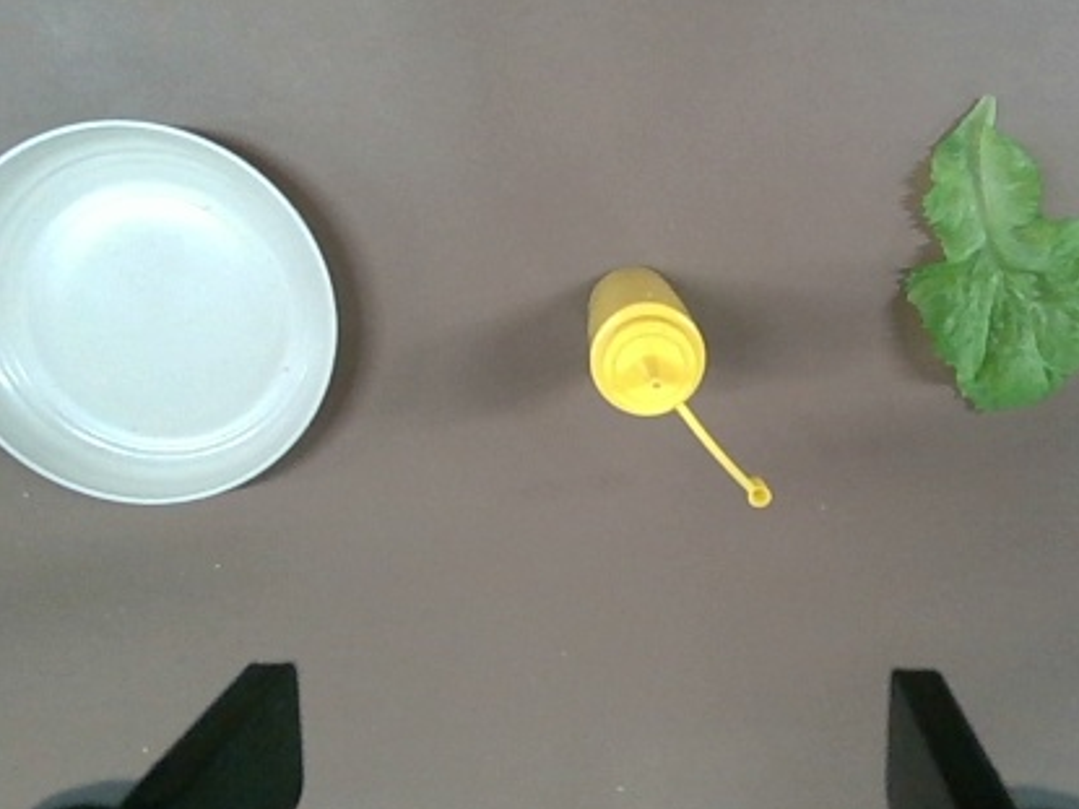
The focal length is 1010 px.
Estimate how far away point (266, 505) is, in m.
0.557
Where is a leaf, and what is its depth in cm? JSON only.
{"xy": [1017, 308], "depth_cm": 55.5}
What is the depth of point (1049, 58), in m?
0.542
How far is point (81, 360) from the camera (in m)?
0.526
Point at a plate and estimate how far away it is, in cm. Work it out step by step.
Location: (133, 310)
Endpoints: (2, 443), (265, 180)
Span in the image = √((265 - 2)² + (443 - 180)²) = 372 px
Actual span ≈ 19.7 cm
Distance = focal length · actual span / span in the image = 1010 · 19.7 / 372 = 53.5 cm
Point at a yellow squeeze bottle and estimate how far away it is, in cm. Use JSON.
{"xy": [648, 355], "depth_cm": 40.2}
